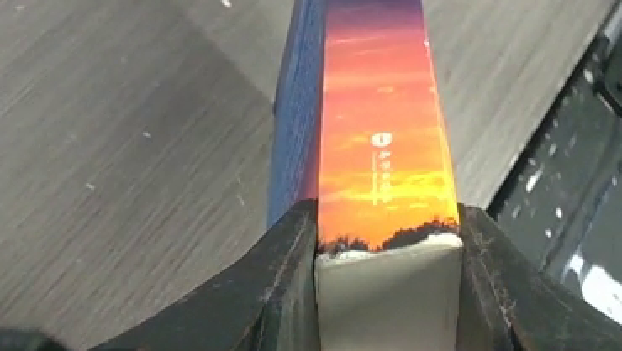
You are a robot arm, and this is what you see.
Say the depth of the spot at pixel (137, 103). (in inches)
13.9 inches.
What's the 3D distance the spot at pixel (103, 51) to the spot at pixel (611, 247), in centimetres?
33.8 centimetres.
